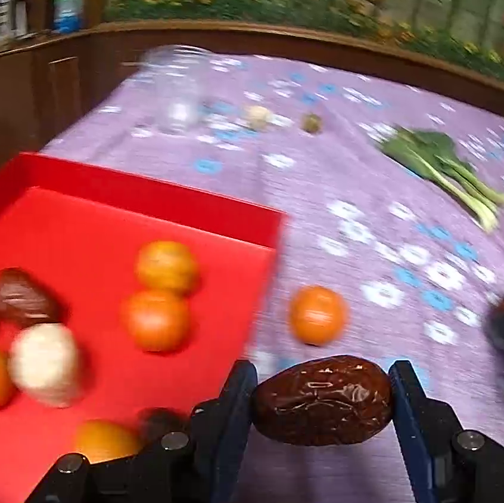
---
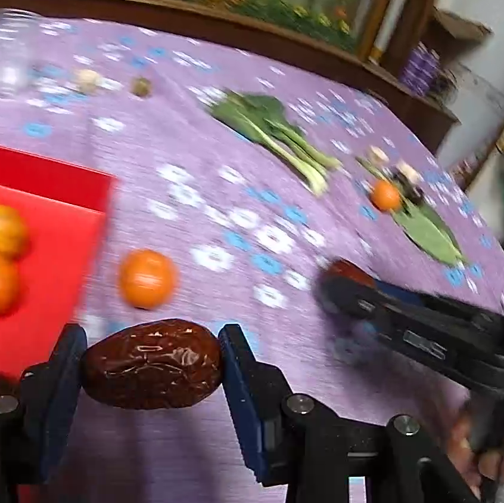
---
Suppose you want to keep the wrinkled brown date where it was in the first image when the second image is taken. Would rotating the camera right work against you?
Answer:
yes
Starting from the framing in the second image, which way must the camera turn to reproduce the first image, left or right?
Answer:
left
